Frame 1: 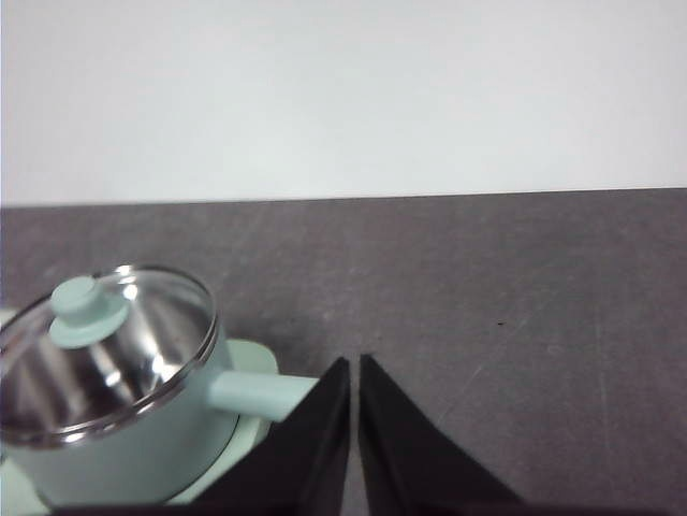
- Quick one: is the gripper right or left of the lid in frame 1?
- Right.
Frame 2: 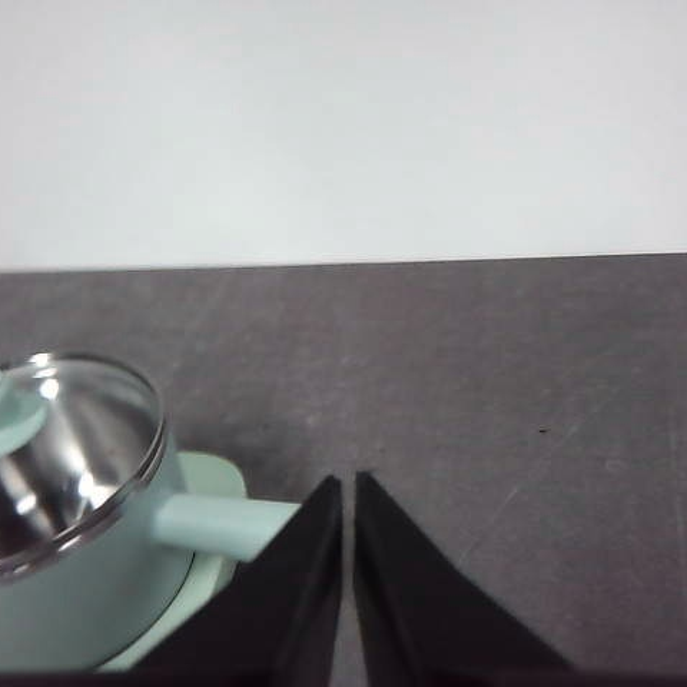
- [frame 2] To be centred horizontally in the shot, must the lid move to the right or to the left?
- Right.
